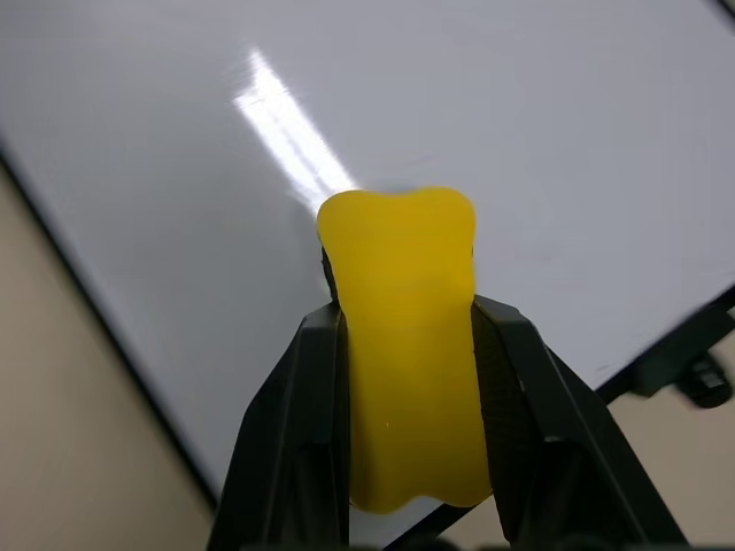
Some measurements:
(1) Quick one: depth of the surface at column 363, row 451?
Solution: Approx. 8.8 cm
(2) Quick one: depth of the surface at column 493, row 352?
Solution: Approx. 8.1 cm
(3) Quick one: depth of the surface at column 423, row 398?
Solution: Approx. 9.0 cm
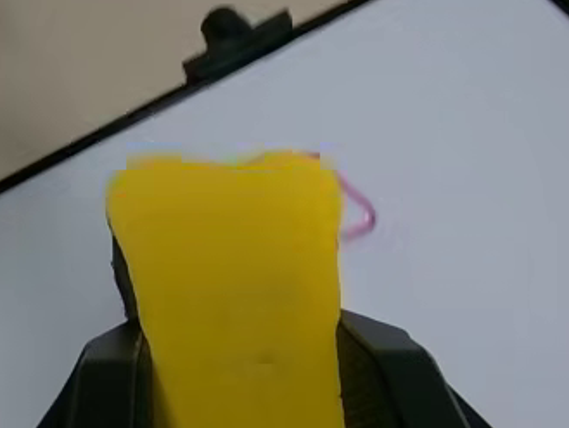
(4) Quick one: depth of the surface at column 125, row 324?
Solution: Approx. 9.7 cm
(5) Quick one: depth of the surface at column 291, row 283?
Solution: Approx. 9.9 cm
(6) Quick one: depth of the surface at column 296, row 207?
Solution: Approx. 10.5 cm
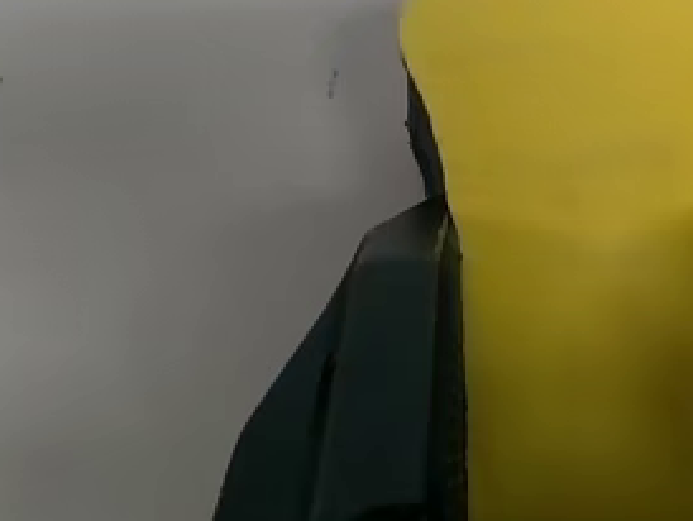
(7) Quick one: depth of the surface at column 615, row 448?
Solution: Approx. 8.7 cm
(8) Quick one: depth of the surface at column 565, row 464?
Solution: Approx. 8.8 cm
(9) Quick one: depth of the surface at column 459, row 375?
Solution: Approx. 8.3 cm
